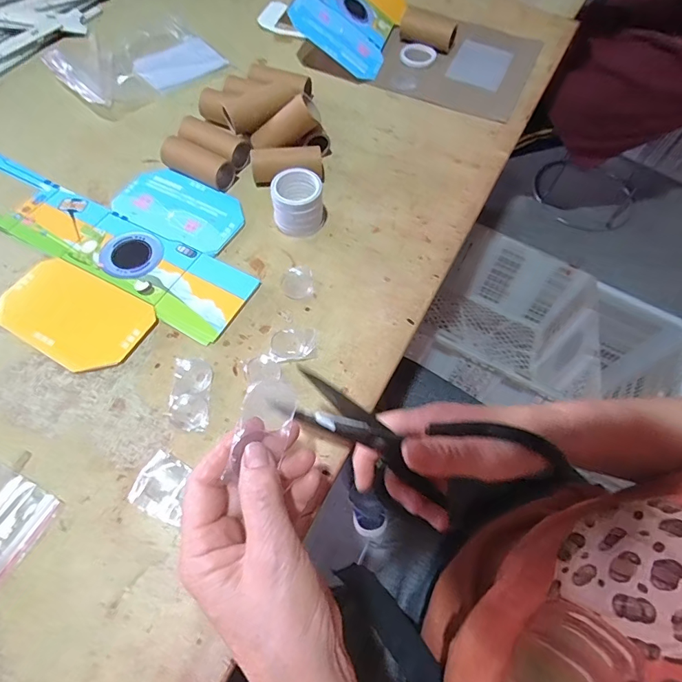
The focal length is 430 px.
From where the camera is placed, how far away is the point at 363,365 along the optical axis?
360 millimetres

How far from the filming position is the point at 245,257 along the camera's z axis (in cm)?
41.2

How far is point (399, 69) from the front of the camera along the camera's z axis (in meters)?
0.566

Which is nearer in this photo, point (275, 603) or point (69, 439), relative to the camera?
point (275, 603)

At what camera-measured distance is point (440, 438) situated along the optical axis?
0.246 meters

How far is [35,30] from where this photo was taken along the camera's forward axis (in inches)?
21.80

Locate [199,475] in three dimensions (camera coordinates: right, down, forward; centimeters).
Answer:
(-7.7, 7.3, 23.2)

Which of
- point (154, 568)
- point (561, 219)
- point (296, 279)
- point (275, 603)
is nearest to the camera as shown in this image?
point (275, 603)

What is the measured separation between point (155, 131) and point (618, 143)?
4.025 feet

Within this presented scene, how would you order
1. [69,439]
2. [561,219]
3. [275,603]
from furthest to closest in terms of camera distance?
1. [561,219]
2. [69,439]
3. [275,603]

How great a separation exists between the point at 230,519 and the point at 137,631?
11.6 cm

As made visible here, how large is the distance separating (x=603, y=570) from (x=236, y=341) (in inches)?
12.12

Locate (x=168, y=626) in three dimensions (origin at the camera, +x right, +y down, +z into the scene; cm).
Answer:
(-11.0, 18.2, 27.1)

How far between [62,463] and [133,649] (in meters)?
0.137

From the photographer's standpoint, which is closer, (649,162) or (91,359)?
(91,359)

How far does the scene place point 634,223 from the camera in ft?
5.053

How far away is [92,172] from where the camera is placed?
457 millimetres

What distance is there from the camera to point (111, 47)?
56.0cm

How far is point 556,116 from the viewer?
1.127m

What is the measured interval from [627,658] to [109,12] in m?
0.869

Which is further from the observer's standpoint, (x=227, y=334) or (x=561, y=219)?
(x=561, y=219)

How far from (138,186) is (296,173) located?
175 millimetres

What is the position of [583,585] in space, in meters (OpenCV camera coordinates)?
(0.150, 0.151, 0.262)
